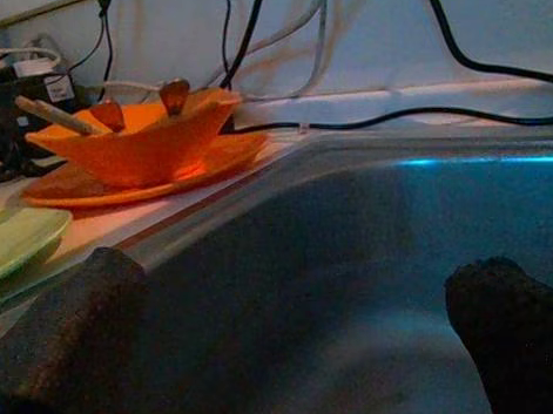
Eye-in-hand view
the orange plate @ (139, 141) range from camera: 36.2 cm
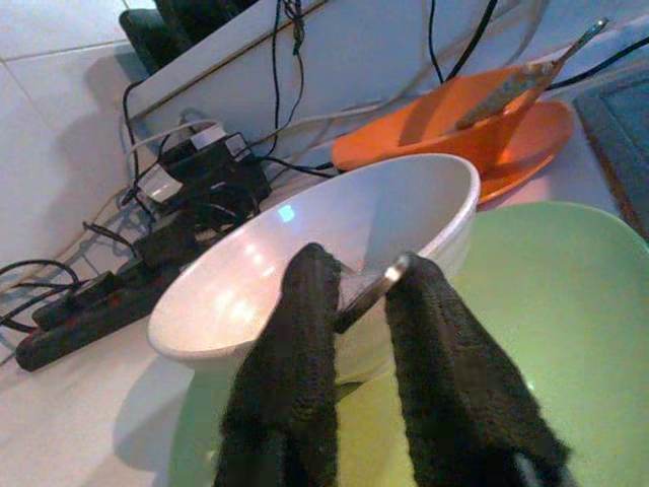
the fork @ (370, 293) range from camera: 8.8 cm
